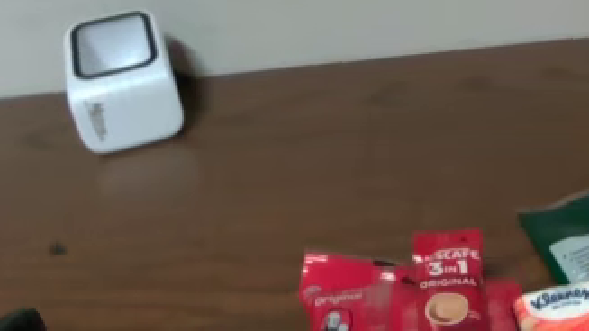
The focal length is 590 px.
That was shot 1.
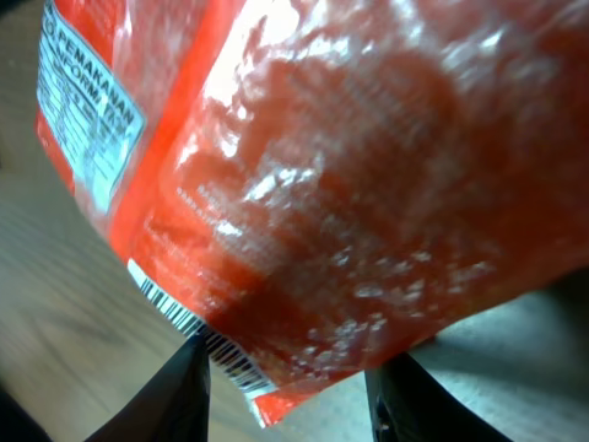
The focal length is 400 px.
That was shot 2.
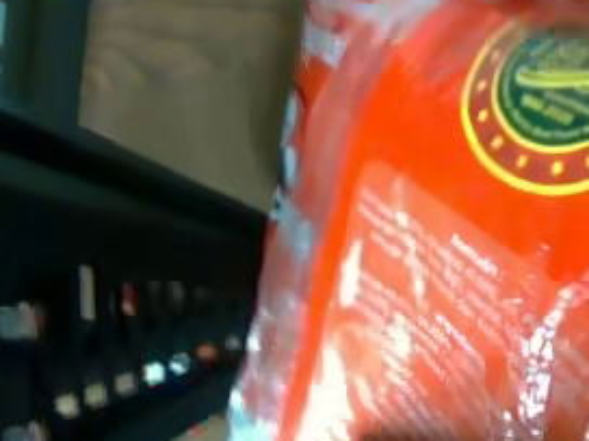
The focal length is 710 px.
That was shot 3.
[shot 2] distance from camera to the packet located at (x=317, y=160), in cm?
5.1cm
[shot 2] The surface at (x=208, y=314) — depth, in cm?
7.1cm
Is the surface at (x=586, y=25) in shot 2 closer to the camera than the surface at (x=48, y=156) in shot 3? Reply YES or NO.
YES
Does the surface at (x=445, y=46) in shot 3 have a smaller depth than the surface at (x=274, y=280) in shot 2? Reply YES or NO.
NO
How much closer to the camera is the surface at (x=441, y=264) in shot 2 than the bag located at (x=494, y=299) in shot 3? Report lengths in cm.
2.1cm
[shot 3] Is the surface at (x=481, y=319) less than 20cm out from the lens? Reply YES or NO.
YES
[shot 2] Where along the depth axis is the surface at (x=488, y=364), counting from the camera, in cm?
8.5cm
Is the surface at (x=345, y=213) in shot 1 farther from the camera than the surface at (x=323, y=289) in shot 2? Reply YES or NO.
YES
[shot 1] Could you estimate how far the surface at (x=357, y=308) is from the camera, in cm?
27.5cm
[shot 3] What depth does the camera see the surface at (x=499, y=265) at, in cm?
7.4cm
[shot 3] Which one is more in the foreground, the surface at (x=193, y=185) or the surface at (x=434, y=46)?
the surface at (x=434, y=46)
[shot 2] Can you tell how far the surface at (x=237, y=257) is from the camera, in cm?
6.2cm
